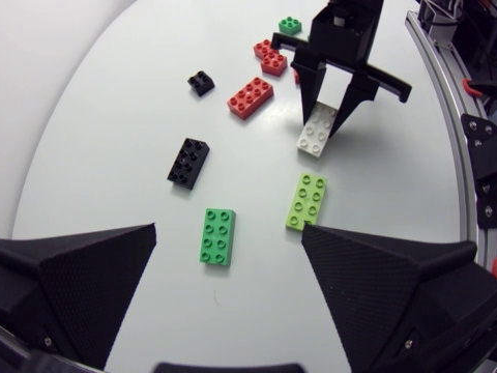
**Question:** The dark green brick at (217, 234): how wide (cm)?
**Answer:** 3.4 centimetres.

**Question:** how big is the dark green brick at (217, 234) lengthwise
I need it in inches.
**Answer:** 2.5 inches.

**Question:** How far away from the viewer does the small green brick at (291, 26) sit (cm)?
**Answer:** 35.7 centimetres.

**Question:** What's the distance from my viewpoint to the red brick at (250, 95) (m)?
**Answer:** 0.311 metres.

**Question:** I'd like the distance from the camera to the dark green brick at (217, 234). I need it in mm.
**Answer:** 254 millimetres.

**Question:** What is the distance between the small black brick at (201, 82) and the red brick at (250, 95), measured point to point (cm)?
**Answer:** 8.9 centimetres.

